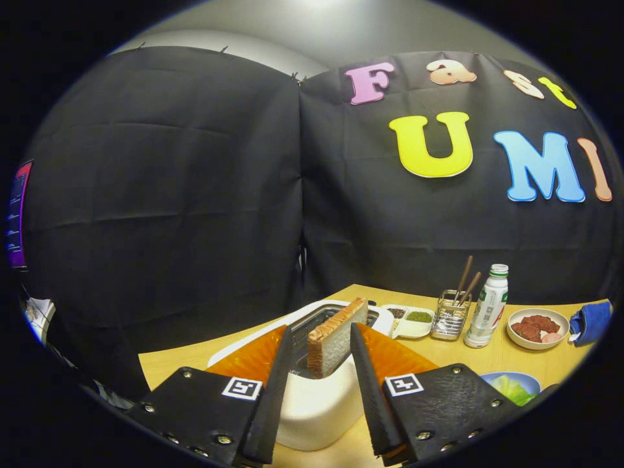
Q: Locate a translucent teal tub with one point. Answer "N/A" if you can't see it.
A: N/A
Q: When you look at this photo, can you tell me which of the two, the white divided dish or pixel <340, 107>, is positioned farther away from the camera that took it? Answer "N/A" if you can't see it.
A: pixel <340, 107>
